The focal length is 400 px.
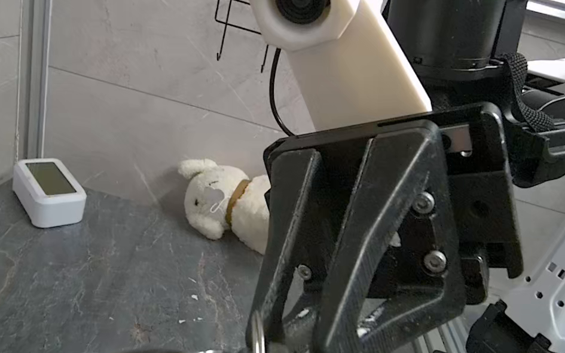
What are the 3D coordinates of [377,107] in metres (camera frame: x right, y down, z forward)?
(0.039, -0.027, 0.169)

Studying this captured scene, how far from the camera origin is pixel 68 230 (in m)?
0.616

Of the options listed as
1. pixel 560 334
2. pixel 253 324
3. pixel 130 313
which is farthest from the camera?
pixel 130 313

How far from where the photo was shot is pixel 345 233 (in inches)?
4.80

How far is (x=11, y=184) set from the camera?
0.670 m

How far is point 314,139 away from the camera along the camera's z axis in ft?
0.562

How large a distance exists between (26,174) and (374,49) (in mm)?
655

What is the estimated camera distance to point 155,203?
0.793m

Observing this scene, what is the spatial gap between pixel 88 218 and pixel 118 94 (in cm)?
22.0

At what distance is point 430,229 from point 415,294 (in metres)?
0.023

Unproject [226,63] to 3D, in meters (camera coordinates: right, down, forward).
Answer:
(-0.101, -0.188, 0.692)

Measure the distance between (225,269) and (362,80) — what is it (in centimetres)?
52.1

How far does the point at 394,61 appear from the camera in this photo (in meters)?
0.152

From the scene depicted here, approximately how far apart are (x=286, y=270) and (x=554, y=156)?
20.5cm

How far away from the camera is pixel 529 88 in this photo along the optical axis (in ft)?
0.959

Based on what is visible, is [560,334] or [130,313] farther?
[130,313]

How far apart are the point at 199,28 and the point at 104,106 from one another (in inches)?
9.07

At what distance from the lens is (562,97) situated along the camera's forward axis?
269 mm

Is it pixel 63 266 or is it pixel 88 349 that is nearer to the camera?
pixel 88 349

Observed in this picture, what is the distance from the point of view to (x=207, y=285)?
599 mm

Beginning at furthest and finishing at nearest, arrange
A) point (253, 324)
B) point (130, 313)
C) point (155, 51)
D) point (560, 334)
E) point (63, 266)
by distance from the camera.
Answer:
point (155, 51) → point (63, 266) → point (130, 313) → point (560, 334) → point (253, 324)

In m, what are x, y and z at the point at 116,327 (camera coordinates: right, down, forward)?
(-0.201, 0.168, 0.487)

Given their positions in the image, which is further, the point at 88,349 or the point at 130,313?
the point at 130,313
